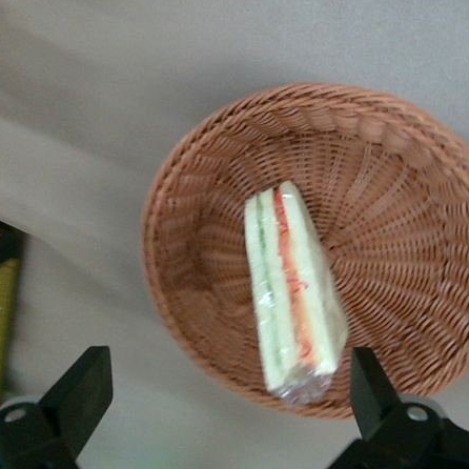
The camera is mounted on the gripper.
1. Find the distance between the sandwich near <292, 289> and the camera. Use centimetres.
29.1 centimetres
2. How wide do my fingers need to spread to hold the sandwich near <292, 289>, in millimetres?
62 millimetres
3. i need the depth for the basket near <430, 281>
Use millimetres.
352 millimetres
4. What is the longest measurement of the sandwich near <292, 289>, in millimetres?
162 millimetres
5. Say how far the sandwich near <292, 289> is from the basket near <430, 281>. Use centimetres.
13.8 centimetres
